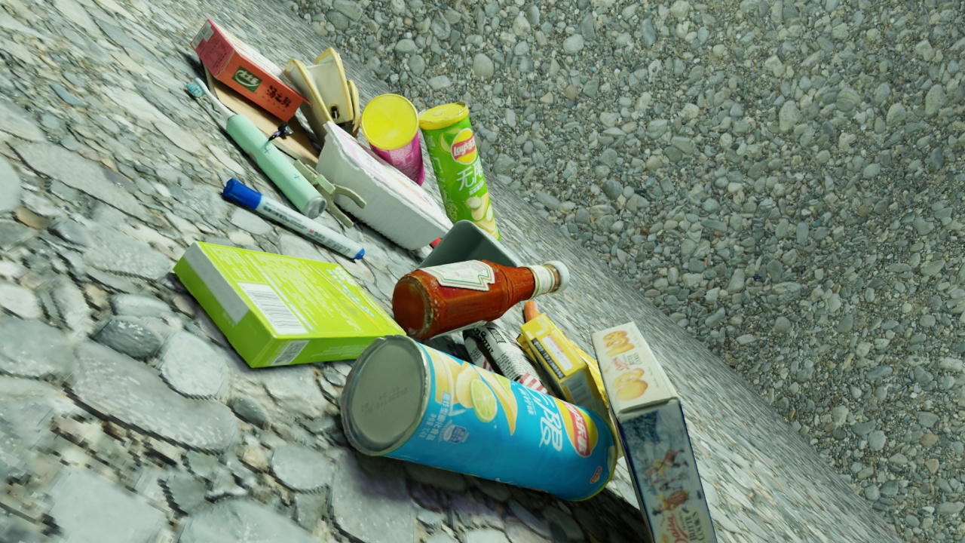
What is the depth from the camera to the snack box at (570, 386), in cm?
65.7
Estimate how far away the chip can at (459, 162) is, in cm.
98.5
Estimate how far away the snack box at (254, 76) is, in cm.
85.9
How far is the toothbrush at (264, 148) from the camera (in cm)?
70.3
